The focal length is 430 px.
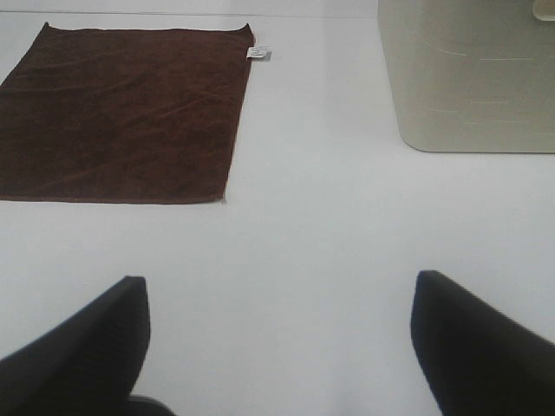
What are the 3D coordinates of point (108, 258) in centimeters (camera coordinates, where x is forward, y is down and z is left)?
(42.5, 6.4, 16.4)

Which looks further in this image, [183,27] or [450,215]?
[183,27]

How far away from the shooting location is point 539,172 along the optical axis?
49.2 centimetres

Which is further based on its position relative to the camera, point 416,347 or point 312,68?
point 312,68

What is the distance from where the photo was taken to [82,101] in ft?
1.920

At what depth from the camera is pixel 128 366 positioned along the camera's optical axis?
10.5 cm

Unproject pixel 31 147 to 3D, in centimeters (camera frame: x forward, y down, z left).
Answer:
(52.7, -5.5, 29.6)

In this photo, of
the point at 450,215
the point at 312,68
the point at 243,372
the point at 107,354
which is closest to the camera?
the point at 107,354

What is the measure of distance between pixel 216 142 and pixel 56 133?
0.200 meters

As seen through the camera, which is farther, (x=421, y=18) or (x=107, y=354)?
(x=421, y=18)

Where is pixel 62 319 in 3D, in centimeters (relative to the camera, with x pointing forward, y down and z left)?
(38.5, 11.1, 18.9)

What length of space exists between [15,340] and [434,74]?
456mm

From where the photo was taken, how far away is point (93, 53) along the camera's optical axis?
0.664 m

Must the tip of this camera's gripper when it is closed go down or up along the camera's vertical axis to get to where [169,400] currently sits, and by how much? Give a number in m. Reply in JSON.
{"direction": "down", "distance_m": 0.130}

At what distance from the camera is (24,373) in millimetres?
73

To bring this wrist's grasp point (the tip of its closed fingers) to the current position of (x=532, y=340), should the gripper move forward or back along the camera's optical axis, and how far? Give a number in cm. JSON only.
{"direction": "back", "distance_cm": 3.8}

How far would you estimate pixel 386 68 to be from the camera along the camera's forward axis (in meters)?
0.630

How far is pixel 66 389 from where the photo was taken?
7.6 centimetres

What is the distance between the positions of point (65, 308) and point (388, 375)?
28.4cm

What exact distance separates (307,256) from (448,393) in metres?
0.321

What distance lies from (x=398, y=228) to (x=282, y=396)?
20.0 cm

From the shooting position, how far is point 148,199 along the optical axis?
0.472 meters

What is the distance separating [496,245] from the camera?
42.7 centimetres

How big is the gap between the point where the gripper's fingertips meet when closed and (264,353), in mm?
262

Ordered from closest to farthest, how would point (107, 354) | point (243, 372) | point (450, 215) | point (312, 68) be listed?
point (107, 354) < point (243, 372) < point (450, 215) < point (312, 68)

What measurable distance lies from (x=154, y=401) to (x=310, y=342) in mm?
131

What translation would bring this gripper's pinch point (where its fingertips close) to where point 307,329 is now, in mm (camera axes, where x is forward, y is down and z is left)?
(253, 86, -25)
